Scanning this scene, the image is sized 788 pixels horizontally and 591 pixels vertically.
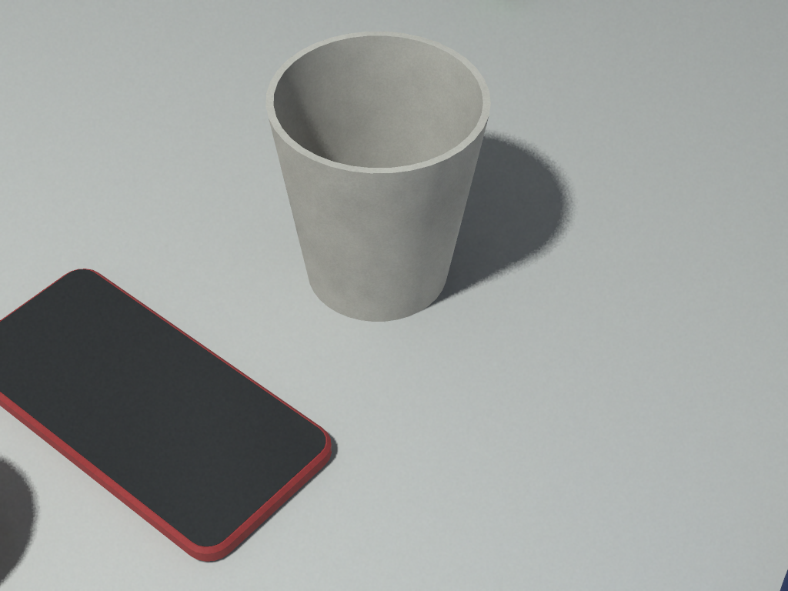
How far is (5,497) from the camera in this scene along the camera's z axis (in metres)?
0.527

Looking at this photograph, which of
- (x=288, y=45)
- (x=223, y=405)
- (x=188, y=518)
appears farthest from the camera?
(x=288, y=45)

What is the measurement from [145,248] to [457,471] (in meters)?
0.180

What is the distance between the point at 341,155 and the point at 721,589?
0.239 meters

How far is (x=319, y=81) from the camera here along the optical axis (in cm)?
57.4

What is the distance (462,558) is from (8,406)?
18.8 centimetres

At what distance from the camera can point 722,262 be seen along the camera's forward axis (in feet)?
2.027

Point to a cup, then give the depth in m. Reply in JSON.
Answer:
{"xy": [378, 121], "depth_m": 0.596}

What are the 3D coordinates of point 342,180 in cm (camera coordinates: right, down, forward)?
(-1.9, -4.3, 51.9)

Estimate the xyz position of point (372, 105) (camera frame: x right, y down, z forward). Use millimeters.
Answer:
(-9, -80, 591)

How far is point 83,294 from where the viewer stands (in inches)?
23.17

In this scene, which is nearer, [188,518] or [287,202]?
[188,518]

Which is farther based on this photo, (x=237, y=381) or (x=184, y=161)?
(x=184, y=161)

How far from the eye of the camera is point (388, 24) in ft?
2.416

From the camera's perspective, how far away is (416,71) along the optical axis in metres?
0.577

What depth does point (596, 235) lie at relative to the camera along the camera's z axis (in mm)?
629

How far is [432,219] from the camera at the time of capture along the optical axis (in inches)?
21.46

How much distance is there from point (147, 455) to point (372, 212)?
12.6 centimetres
